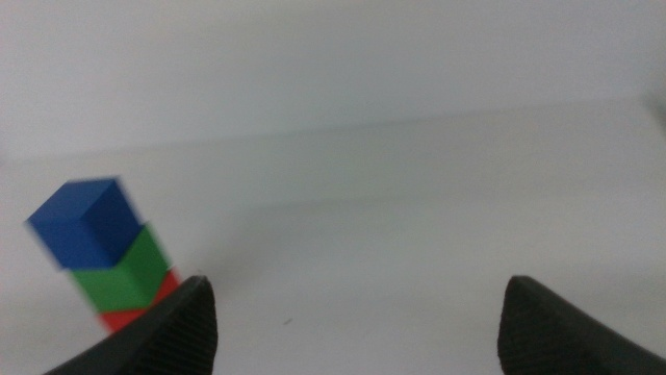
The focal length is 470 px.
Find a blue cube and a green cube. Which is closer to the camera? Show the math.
Blue cube: pixel (84, 223), depth ≈ 33.7 cm
Green cube: pixel (121, 286), depth ≈ 37.5 cm
Comparison: 33.7 < 37.5
Closer: blue cube
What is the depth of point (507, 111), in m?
0.637
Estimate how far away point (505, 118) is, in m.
0.625
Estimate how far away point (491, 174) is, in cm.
53.3
